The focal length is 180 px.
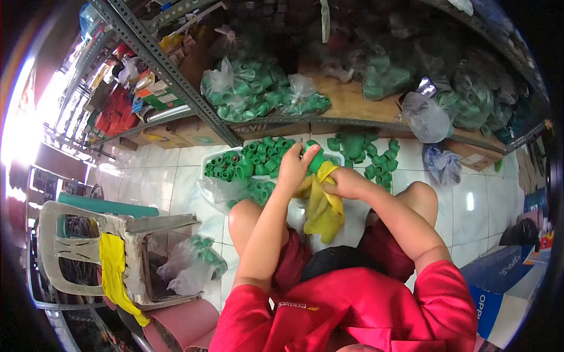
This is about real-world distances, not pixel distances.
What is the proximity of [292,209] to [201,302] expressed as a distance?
78.2 centimetres

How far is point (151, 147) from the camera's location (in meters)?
1.153

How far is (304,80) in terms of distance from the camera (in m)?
0.541

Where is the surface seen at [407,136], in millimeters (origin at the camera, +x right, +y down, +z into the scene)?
(634, -230, 756)

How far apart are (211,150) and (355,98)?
845 millimetres

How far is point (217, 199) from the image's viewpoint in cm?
58.4

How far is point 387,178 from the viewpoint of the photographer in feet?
2.396

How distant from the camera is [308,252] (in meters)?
0.469

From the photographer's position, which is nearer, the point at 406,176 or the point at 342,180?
the point at 342,180

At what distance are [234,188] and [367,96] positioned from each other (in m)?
0.612

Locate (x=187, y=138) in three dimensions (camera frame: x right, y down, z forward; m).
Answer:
(-0.574, -0.252, 0.940)

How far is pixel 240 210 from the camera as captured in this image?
1.428 ft

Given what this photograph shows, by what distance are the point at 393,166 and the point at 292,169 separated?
2.077 feet

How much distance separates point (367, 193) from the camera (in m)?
0.343

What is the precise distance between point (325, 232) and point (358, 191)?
24.1 cm

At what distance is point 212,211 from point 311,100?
0.748 m

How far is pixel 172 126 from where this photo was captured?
0.800 m

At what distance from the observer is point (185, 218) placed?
0.793m

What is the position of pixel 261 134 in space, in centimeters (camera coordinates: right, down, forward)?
(-10.8, -21.1, 80.9)
